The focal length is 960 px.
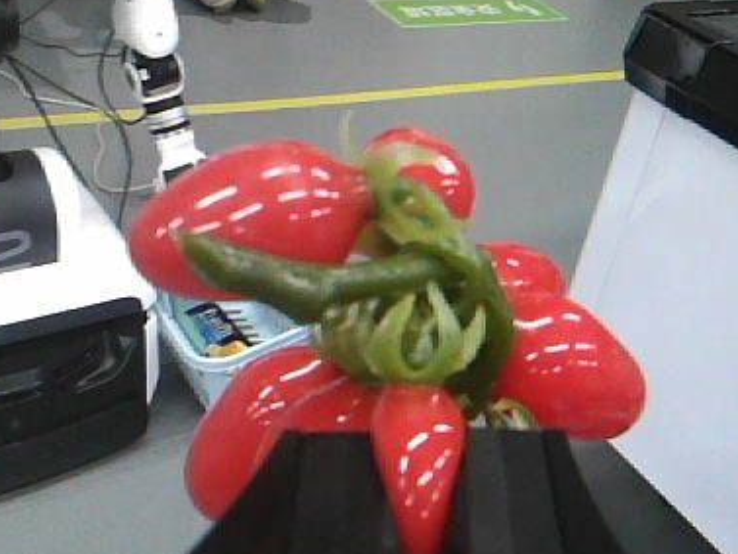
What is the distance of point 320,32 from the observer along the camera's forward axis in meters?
3.273

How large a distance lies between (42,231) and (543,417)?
137.0 cm

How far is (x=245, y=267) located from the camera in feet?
0.408

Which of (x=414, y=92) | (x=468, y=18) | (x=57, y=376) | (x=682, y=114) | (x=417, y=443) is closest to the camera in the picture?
(x=417, y=443)

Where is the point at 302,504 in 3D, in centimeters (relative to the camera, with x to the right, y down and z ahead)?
(-0.7, 2.3, 10.0)

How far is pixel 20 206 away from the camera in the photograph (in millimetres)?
1398

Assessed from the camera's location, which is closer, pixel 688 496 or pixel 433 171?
pixel 433 171

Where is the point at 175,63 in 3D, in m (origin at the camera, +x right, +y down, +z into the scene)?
(-0.288, -0.318, 1.440)

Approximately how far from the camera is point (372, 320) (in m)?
0.136

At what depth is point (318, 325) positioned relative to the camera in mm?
139

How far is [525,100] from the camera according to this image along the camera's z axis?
3.026 m

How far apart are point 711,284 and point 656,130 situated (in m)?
0.181

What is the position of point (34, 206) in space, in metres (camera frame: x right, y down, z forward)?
(-0.478, -0.102, 1.407)

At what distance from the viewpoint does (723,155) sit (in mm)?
976

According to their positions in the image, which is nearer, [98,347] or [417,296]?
[417,296]

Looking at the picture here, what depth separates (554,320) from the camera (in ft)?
0.496

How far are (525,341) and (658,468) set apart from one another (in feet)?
3.522

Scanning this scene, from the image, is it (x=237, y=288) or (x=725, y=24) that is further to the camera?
(x=725, y=24)

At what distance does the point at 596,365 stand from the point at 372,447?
0.177 ft

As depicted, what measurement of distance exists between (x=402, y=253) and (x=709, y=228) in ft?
3.101

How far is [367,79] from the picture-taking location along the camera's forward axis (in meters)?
3.001

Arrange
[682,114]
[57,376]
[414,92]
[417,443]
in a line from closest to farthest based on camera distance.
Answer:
1. [417,443]
2. [682,114]
3. [57,376]
4. [414,92]

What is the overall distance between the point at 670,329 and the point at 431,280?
1.020 metres
